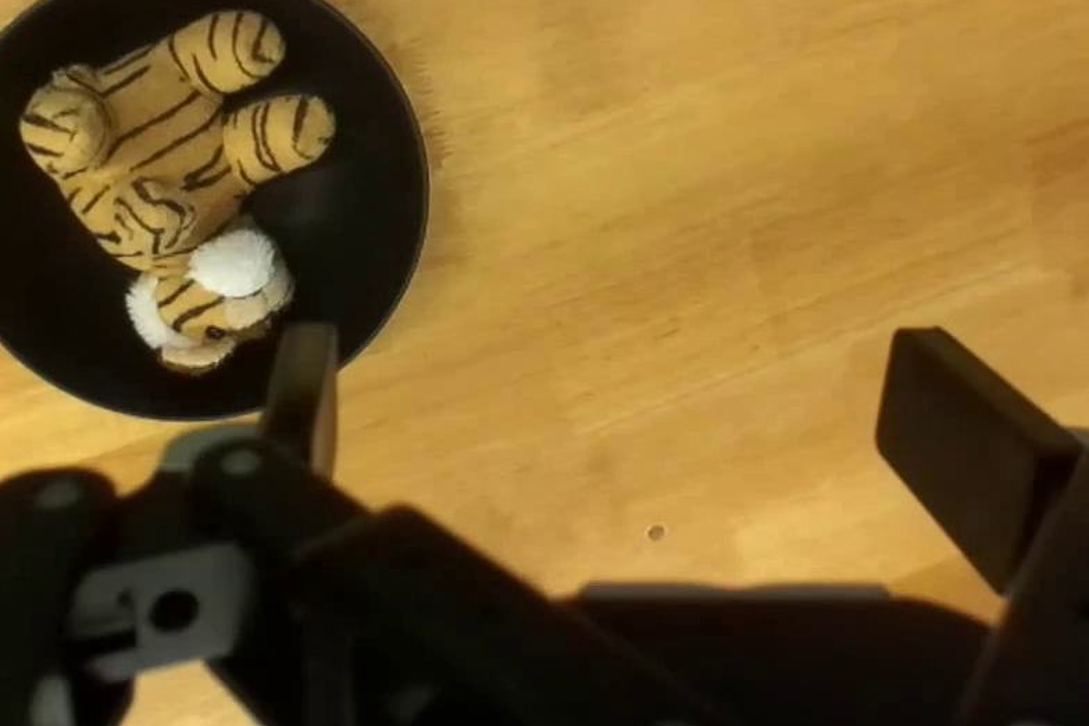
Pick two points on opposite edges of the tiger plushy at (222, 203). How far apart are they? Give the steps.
True size ~ 11.1 cm
Opposite edges: (131, 53), (284, 304)
Size in pixels = sqrt((284 - 131)**2 + (304 - 53)**2) = 294 px
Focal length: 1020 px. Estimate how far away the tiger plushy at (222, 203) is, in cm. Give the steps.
Distance = focal length * true size / size in pixels = 1020 * 11.1 / 294 = 38.5 cm
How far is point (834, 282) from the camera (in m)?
0.49
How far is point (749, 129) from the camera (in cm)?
46.2
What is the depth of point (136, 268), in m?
0.40
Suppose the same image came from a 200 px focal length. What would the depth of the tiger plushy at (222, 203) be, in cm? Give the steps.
Distance = focal length * true size / size in pixels = 200 * 11.1 / 294 = 7.6 cm
